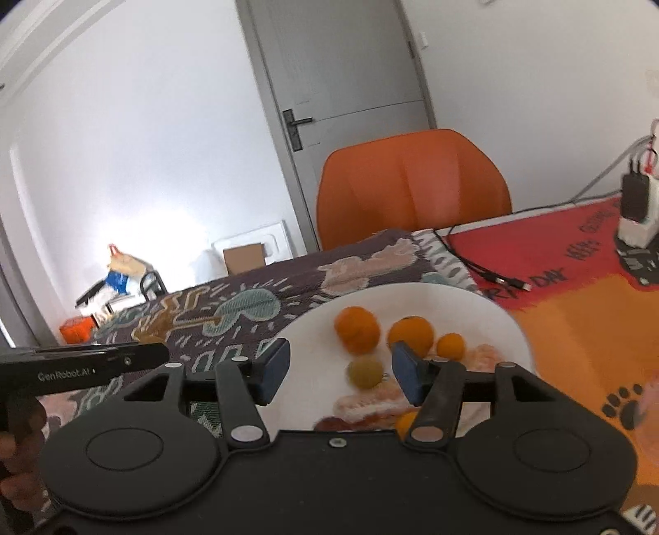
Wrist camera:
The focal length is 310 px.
camera range to the spot at (254, 202): 1.66 m.
less depth (the spot at (456, 389) vs the spot at (300, 212)): The spot at (456, 389).
depth diff the spot at (311, 184) - the spot at (260, 278): 1.15 m.
the spot at (213, 226) range from camera: 1.71 m.
